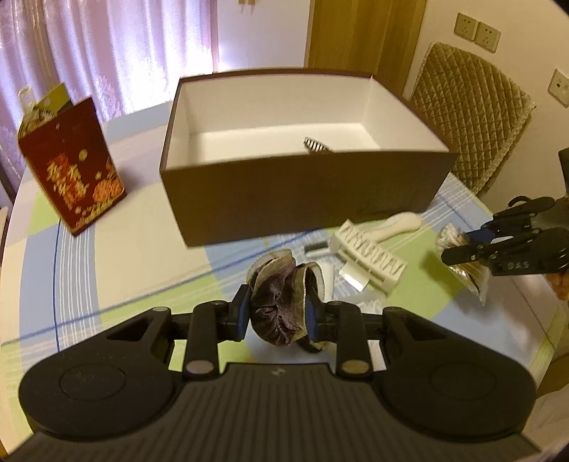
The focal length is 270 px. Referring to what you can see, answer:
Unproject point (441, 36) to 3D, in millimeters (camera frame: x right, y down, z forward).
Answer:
(577, -678, 621)

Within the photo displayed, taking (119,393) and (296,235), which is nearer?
(119,393)

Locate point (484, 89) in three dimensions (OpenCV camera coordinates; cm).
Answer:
(64.0, -42.8, 55.2)

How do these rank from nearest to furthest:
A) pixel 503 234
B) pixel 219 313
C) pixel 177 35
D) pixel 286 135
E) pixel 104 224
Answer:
pixel 219 313
pixel 503 234
pixel 104 224
pixel 286 135
pixel 177 35

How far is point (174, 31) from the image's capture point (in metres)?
0.988

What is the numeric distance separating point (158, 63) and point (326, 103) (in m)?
1.144

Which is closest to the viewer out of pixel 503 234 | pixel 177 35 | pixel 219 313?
pixel 219 313

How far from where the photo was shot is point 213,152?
0.413m

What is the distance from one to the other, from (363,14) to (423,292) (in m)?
0.767

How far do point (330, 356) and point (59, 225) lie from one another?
41.1 cm

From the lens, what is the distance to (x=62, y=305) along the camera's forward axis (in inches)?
9.25

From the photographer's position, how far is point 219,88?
1.256 ft

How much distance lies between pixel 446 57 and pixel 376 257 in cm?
83.4

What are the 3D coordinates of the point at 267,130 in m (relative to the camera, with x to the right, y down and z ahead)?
(-0.019, -0.174, 0.458)

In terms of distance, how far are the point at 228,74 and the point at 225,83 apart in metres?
0.016

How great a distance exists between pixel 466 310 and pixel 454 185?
0.249 metres

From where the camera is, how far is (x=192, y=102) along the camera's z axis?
1.282 feet

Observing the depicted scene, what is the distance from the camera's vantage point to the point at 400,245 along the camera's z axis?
0.320 m

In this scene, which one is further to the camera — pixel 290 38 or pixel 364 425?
pixel 290 38

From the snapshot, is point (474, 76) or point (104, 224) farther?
point (474, 76)

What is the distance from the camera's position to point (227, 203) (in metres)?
0.257

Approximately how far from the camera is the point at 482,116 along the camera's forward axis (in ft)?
1.953

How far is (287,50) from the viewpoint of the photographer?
2.271ft
